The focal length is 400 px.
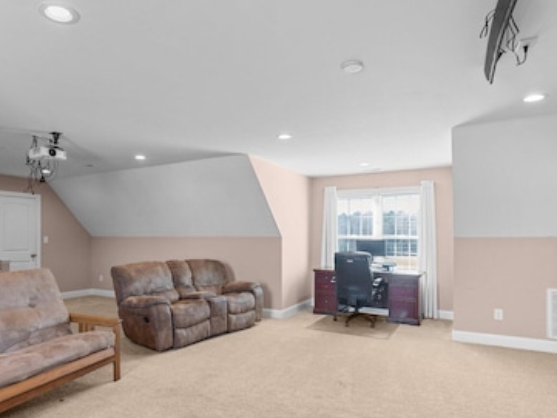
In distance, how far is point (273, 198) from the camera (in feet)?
19.3

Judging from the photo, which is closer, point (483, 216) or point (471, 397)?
point (471, 397)

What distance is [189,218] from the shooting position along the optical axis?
21.6 ft

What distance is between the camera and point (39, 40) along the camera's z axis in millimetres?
2199

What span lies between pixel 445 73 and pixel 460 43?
0.45 meters

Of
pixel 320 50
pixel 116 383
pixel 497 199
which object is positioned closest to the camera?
pixel 320 50

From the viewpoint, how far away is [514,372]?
3847 millimetres

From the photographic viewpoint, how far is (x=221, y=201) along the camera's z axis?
607 centimetres

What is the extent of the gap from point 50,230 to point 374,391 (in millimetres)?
6700

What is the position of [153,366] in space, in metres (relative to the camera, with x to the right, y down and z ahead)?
(-1.22, 1.52, 3.60)

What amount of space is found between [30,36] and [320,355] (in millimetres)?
3694

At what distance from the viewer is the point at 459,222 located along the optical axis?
16.1ft

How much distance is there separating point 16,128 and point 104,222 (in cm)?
392

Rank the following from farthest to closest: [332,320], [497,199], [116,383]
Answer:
[332,320] > [497,199] > [116,383]

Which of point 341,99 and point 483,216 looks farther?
point 483,216

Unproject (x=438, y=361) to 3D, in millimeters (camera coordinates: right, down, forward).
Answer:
(1551, 1530, 4097)

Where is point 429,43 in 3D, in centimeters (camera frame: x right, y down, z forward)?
(83, -93, 250)

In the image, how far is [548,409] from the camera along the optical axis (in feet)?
10.0

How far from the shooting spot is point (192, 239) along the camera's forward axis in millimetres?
6787

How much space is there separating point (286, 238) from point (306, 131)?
7.49 feet

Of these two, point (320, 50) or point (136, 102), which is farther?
point (136, 102)

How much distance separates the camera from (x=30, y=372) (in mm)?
2369

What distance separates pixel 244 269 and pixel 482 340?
10.7 feet
